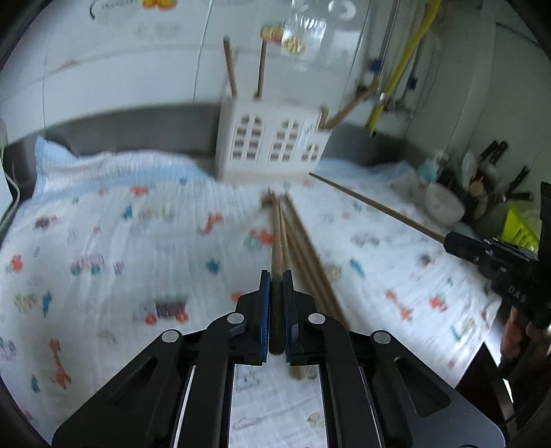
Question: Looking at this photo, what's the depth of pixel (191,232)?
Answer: About 24.1 cm from the camera.

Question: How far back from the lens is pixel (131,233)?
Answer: It's roughly 21.4 cm from the lens.

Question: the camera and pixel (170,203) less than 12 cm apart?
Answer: no

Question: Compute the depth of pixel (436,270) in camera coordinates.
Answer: I'd say 28.6 cm.

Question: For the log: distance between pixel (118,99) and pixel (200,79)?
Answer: 15.6 cm

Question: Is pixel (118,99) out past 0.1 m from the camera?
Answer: yes

